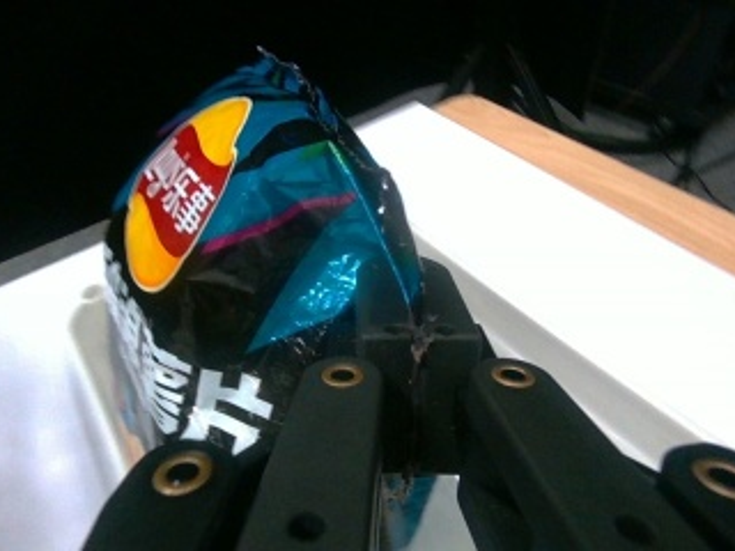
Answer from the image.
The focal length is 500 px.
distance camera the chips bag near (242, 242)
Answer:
11.1 cm
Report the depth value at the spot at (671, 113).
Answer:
132.9 cm
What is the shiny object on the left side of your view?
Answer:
A chips bag
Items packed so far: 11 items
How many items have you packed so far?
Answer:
11 items
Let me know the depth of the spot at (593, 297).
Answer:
31.0 cm
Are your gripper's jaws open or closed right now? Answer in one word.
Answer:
Closed
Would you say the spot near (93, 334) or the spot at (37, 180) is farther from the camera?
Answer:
the spot at (37, 180)
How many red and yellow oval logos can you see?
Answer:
One
